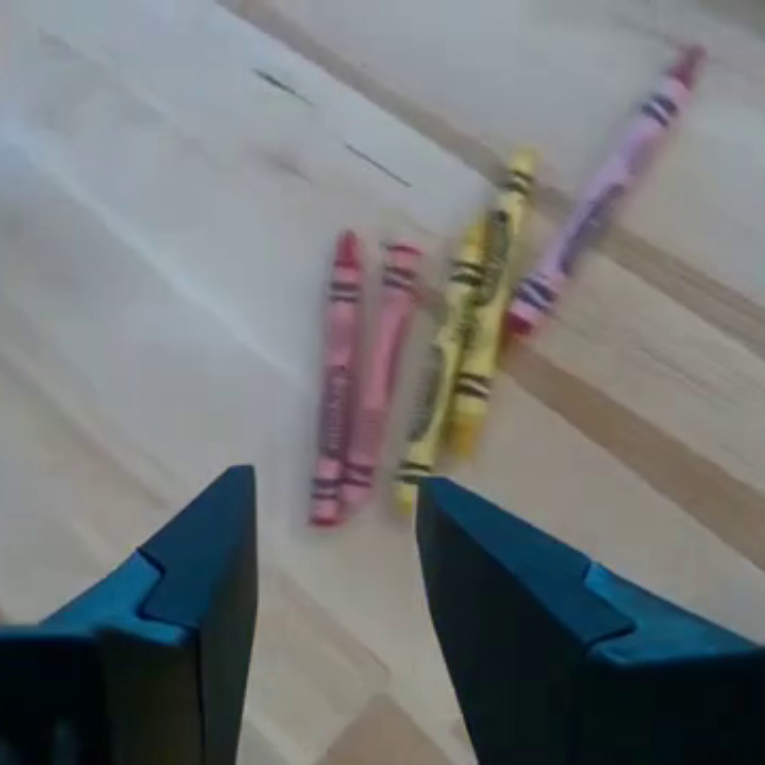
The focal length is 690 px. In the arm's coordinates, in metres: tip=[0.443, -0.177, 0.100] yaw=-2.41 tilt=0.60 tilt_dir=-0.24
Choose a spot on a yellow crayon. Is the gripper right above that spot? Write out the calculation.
Yellow crayon: pixel (504, 222)
Where the gripper would land: (451, 486)
Gap right in the picture: about 0.018 m
Gap up in the picture: about 0.077 m
Picture right, in the arm's axes = (cos(yaw), sin(yaw)) = (cos(-2.41), sin(-2.41)) = (-0.744, -0.668)
Picture up, in the arm's axes = (-sin(yaw), cos(yaw)) = (0.668, -0.744)
Move = gap right * picture right + gap up * picture up = 0.018 * (-0.744, -0.668) + 0.077 * (0.668, -0.744) = (0.038, -0.069) m
New position = tip + move = (0.443, -0.177) + (0.038, -0.069) = (0.481, -0.246) m
Distance to move = sqrt(0.038^2 + (-0.069)^2) = 0.079 m
Lined up (within 0.02 m)? 0.079 >= 0.02, so no
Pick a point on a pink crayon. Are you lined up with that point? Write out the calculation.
Pink crayon: pixel (538, 290)
Where the gripper would land: (451, 486)
Gap right in the picture: about 0.027 m
Gap up in the picture: about 0.056 m
Picture right, in the arm's axes = (cos(yaw), sin(yaw)) = (cos(-2.41), sin(-2.41)) = (-0.744, -0.668)
Picture up, in the arm's axes = (-sin(yaw), cos(yaw)) = (0.668, -0.744)
Move = gap right * picture right + gap up * picture up = 0.027 * (-0.744, -0.668) + 0.056 * (0.668, -0.744) = (0.017, -0.060) m
New position = tip + move = (0.443, -0.177) + (0.017, -0.060) = (0.460, -0.237) m
Distance to move = sqrt(0.017^2 + (-0.060)^2) = 0.062 m
Lined up (within 0.02 m)? 0.062 >= 0.02, so no
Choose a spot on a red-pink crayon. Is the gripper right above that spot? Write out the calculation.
Red-pink crayon: pixel (345, 290)
Where the gripper would land: (451, 486)
Gap right in the picture: about -0.030 m
Gap up in the picture: about 0.061 m
Picture right, in the arm's axes = (cos(yaw), sin(yaw)) = (cos(-2.41), sin(-2.41)) = (-0.744, -0.668)
Picture up, in the arm's axes = (-sin(yaw), cos(yaw)) = (0.668, -0.744)
Move = gap right * picture right + gap up * picture up = -0.030 * (-0.744, -0.668) + 0.061 * (0.668, -0.744) = (0.063, -0.025) m
New position = tip + move = (0.443, -0.177) + (0.063, -0.025) = (0.506, -0.202) m
Distance to move = sqrt(0.063^2 + (-0.025)^2) = 0.068 m
Lined up (within 0.02 m)? 0.068 >= 0.02, so no
